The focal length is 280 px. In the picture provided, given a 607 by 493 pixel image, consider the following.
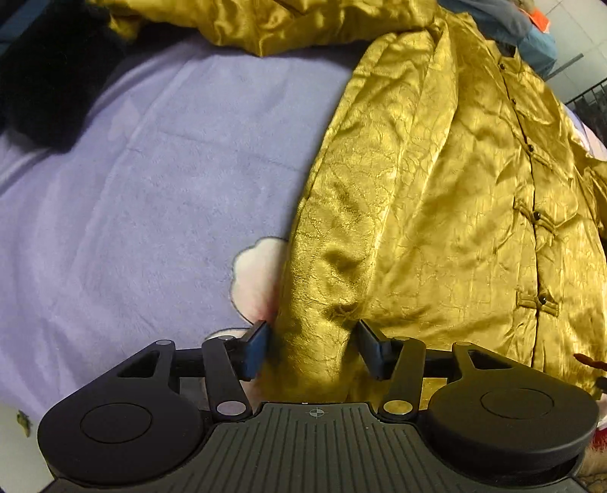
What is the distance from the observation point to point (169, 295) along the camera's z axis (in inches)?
5.83

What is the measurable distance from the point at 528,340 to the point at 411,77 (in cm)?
23.1

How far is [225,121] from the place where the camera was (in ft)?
0.58

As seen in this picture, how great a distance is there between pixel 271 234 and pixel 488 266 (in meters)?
0.16

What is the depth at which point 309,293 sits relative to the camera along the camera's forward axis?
13.2cm

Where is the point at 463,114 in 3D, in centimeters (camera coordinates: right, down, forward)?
(13.2, -12.5, 19.9)

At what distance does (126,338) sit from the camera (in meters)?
0.14

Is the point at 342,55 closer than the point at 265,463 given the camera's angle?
No

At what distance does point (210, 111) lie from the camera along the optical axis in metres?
0.17

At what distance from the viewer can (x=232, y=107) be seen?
0.591 feet

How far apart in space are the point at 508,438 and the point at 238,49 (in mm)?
284

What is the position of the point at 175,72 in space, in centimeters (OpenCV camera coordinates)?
(-11.0, -14.9, 17.3)

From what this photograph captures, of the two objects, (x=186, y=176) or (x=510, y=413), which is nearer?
(x=510, y=413)

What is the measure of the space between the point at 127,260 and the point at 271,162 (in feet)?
0.37

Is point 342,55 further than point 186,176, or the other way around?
point 342,55

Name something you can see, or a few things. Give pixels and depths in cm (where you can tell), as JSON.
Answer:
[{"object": "black garment", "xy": [49, 76]}, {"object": "gold satin jacket", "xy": [436, 197], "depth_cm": 18.0}, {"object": "blue coat", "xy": [531, 34]}, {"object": "lavender blanket", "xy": [151, 189], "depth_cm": 15.5}, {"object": "wire rack", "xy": [592, 102]}]

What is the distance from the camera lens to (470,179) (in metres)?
0.19

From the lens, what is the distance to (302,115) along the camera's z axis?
19.3 cm
